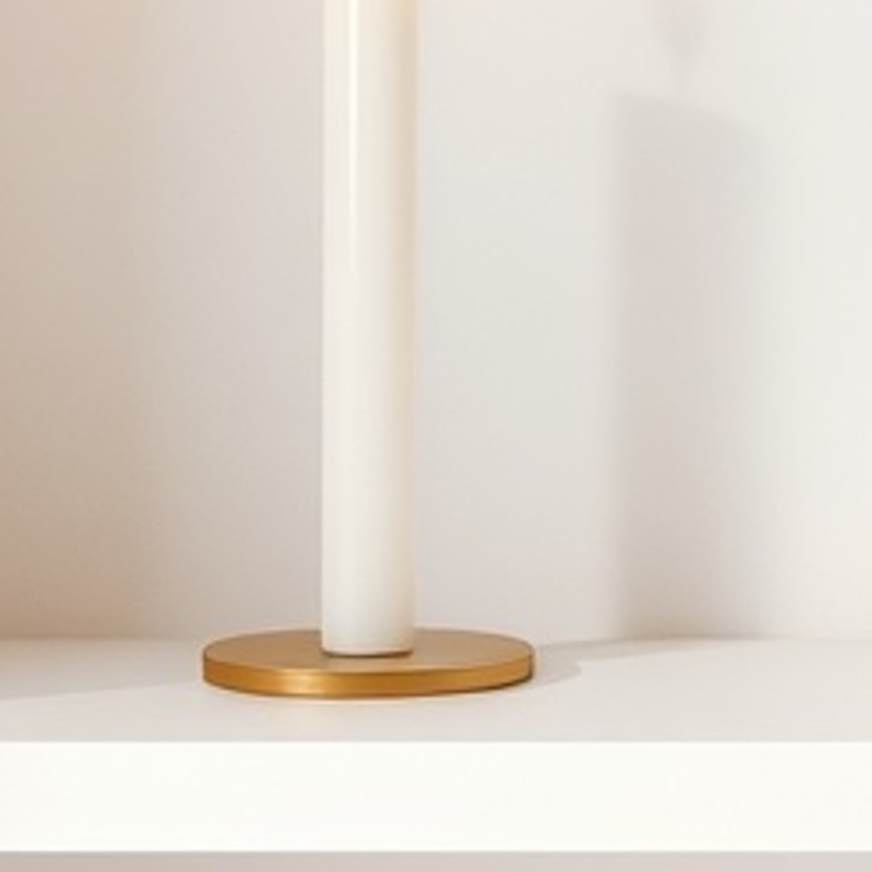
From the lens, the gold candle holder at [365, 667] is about 125 centimetres away.
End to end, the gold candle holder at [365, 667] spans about 8 centimetres.
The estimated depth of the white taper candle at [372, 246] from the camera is 126 centimetres.
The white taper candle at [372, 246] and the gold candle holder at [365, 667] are 10 centimetres apart.
